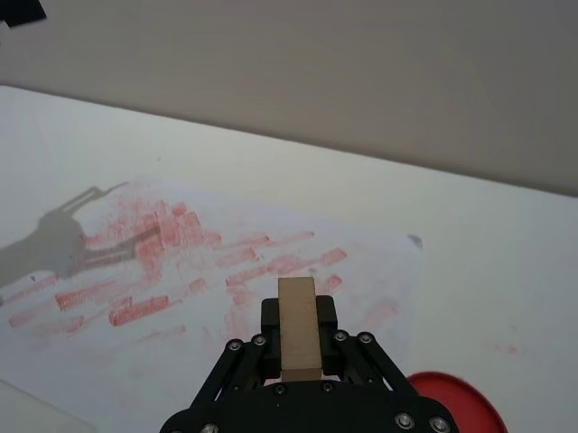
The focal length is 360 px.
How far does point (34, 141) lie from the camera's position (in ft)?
1.325

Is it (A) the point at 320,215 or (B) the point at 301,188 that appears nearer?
(A) the point at 320,215

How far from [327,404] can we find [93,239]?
268 millimetres

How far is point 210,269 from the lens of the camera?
280 millimetres

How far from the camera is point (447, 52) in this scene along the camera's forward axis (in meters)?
0.316

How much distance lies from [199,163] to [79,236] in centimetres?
13.6

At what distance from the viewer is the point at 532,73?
0.994 feet

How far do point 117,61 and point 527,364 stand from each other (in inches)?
20.74

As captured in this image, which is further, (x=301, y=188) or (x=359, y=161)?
(x=359, y=161)

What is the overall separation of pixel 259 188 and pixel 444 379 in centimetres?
22.3

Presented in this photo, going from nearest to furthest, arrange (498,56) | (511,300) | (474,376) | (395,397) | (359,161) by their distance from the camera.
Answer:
(395,397) → (474,376) → (511,300) → (498,56) → (359,161)

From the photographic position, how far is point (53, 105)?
47.0 cm

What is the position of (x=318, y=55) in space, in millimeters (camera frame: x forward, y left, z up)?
(358, -28, 163)

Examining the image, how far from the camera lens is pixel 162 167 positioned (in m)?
0.373

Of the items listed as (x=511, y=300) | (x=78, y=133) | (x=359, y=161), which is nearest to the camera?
(x=511, y=300)

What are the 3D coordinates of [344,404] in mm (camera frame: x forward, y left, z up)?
(104, -16, -56)

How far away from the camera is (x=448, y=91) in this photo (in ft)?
1.101

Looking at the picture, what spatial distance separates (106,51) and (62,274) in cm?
31.5

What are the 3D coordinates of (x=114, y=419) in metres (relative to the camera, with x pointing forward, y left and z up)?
(0.204, 0.103, -0.118)

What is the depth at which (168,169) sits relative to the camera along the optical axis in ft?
1.220

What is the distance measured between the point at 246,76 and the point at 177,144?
11.1cm

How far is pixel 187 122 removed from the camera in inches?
17.67

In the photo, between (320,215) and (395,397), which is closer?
(395,397)
